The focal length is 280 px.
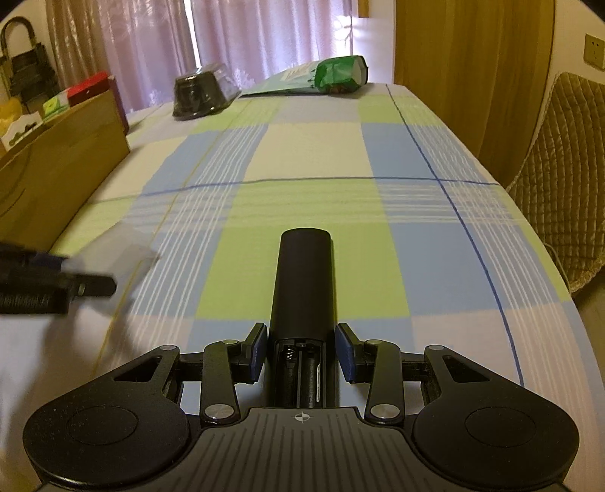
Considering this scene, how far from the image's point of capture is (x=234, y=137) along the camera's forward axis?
1.277 feet

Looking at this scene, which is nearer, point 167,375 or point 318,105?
point 167,375

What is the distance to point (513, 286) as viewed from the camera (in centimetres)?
18.0

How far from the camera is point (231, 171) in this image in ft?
1.051

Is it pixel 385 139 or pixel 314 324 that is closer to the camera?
pixel 314 324

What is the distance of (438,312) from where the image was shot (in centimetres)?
17.5

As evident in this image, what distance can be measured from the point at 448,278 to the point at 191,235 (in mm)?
222

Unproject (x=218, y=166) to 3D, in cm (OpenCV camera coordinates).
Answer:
(-10.4, -12.1, 33.3)

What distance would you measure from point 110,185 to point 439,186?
0.444 meters

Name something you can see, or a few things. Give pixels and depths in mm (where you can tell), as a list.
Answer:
- black remote (304, 288): 154 mm
- cup (126, 251): 242 mm
- quilted chair (559, 170)

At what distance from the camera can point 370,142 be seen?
34.9 centimetres

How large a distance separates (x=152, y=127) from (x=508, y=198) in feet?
2.101

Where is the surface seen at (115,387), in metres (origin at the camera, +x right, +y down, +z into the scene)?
(-0.049, 0.033, 0.057)

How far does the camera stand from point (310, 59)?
1.172 meters

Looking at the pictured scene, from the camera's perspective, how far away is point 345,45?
1077 mm

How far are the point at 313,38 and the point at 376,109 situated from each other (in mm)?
1051

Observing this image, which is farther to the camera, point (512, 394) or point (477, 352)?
point (477, 352)

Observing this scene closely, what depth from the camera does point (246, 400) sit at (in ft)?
0.451
